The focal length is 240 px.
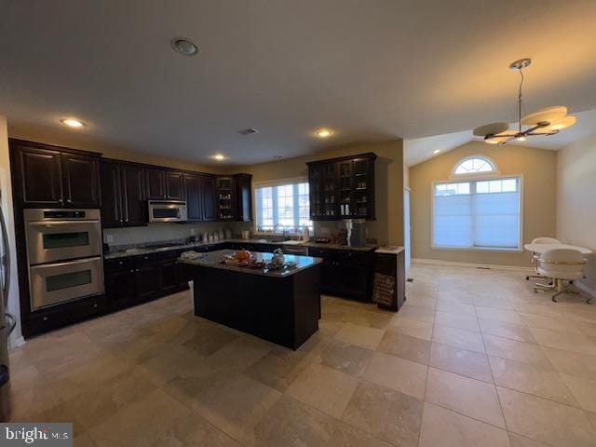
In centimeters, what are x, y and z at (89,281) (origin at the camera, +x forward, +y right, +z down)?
(349, -304, 85)

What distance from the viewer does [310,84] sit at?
7.59 feet

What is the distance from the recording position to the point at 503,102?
2.81 metres

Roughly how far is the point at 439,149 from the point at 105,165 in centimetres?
697

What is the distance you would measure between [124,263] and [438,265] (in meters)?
7.08

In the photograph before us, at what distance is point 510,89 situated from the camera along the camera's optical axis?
8.21ft

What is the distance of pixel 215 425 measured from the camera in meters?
1.73

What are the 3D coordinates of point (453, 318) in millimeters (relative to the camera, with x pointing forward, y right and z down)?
(3348, 2174, 1325)

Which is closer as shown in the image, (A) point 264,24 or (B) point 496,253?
(A) point 264,24

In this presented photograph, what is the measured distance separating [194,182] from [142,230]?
142cm

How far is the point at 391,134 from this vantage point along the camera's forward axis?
12.7 feet

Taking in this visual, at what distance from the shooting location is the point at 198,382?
2174mm

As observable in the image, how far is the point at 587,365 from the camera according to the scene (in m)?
2.27

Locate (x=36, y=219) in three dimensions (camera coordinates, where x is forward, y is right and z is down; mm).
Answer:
(3029, -3314, -53)

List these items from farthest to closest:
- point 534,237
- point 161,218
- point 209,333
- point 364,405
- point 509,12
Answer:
point 534,237 → point 161,218 → point 209,333 → point 364,405 → point 509,12

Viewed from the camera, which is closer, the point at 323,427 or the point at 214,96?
the point at 323,427

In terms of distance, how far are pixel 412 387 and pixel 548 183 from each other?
6.24m

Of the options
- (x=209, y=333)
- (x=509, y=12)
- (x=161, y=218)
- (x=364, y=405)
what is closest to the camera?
(x=509, y=12)

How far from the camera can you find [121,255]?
3859 millimetres

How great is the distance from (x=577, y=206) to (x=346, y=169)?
443 centimetres

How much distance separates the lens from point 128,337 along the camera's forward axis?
3.00 metres

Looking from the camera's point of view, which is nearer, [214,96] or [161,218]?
[214,96]

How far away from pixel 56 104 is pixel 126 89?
0.96 meters
